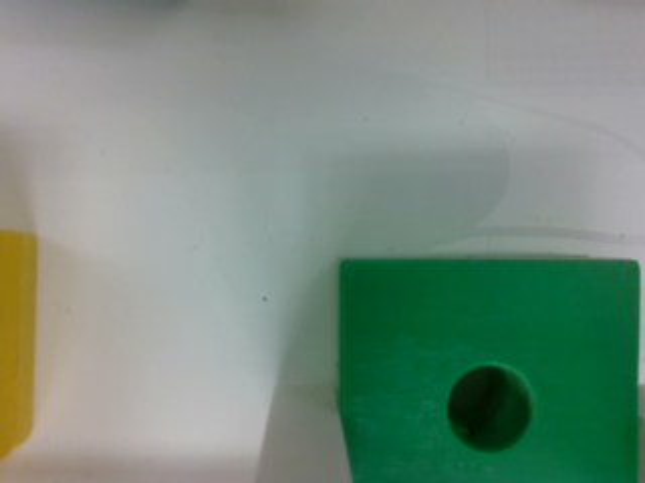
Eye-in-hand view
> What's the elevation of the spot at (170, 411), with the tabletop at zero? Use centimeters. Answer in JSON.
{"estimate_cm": 0.0}
